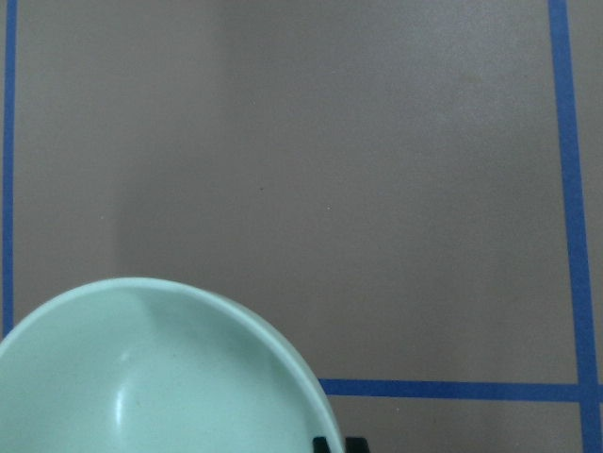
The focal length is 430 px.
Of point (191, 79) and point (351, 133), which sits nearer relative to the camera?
point (351, 133)

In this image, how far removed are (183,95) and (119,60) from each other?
0.204 feet

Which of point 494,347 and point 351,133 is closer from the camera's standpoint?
point 494,347

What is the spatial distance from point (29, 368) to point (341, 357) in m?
0.171

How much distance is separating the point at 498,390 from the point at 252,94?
24.5 cm

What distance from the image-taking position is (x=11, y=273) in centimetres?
33.8

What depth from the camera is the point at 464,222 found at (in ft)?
0.872

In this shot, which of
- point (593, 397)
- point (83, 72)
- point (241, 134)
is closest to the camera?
point (593, 397)

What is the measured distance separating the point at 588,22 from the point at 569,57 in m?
0.023

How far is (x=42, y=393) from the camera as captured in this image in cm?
18.7

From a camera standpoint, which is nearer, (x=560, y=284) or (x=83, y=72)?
(x=560, y=284)

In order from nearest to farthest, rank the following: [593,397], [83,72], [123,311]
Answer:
[123,311] < [593,397] < [83,72]

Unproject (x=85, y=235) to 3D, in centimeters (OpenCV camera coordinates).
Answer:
(-16.2, 0.8, 32.6)

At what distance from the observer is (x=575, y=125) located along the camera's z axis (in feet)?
0.835

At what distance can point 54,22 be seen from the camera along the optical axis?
0.344 m

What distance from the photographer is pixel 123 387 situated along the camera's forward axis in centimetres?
19.8

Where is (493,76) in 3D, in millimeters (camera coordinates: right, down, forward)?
(118, -91, 267)

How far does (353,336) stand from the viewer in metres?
0.276

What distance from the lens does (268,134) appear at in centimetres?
29.8

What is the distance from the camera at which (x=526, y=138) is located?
260 mm

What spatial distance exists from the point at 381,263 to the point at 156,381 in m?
0.148

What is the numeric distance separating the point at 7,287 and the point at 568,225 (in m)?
0.398

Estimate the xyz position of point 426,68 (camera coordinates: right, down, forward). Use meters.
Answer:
(0.079, -0.100, 0.277)
